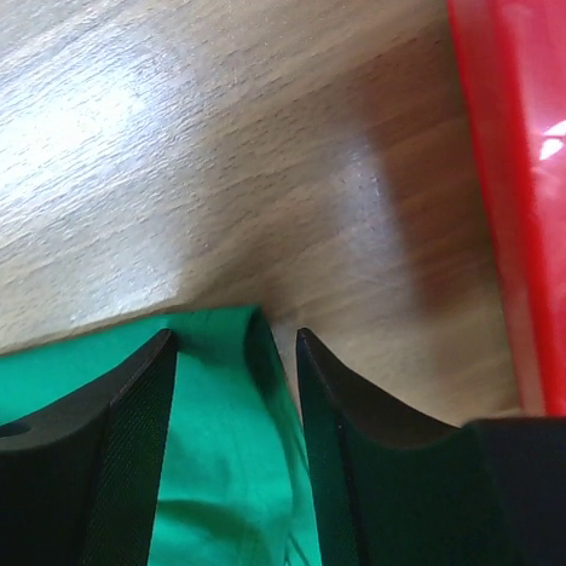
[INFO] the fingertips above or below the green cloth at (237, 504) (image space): above
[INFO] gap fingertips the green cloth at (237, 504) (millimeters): 75
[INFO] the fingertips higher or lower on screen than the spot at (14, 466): higher
